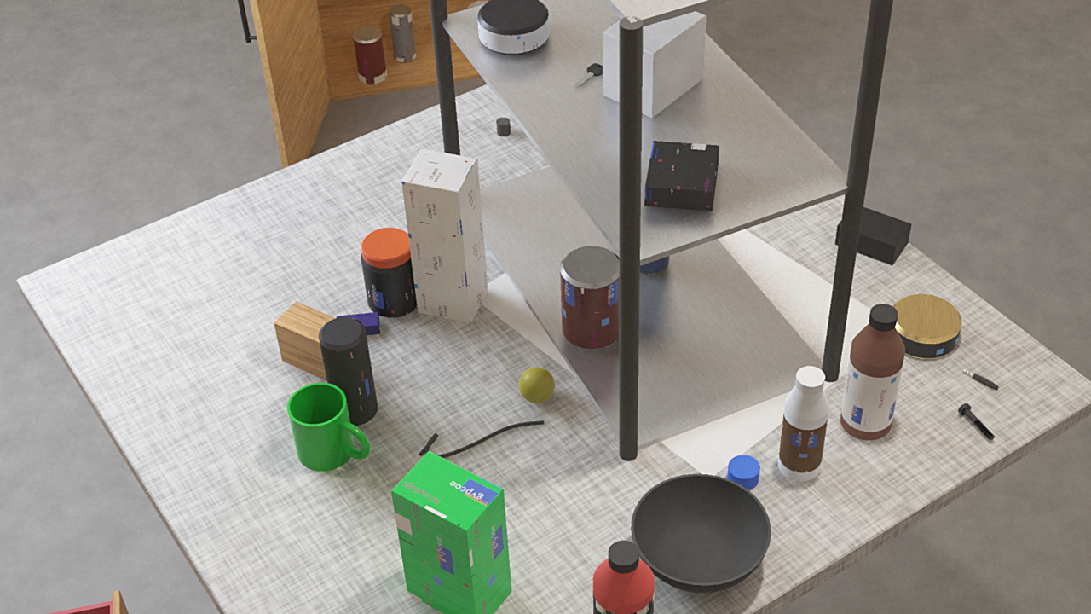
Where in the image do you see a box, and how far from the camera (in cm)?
[453,537], 148.1 cm

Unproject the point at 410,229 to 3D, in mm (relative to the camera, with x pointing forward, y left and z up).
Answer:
(1825, 162, 92)

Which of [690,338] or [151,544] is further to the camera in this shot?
[151,544]

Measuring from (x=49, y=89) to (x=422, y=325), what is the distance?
6.755 ft

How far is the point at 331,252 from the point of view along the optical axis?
2011 mm

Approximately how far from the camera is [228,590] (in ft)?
5.332

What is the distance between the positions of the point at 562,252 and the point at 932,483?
1.853 ft

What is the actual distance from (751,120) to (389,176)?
24.16 inches

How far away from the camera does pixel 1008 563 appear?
2.539 meters

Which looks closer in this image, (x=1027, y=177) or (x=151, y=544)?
(x=151, y=544)

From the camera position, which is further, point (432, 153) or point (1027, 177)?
point (1027, 177)

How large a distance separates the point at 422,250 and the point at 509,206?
0.797 feet

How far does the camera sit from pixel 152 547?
2623 mm

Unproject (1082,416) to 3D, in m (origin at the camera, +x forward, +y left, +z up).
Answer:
(1.788, -0.630, -0.128)

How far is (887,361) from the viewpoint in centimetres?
166.1

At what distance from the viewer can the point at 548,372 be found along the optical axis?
5.879 ft

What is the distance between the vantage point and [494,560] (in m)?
1.541

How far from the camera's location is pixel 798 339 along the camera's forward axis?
1855 millimetres
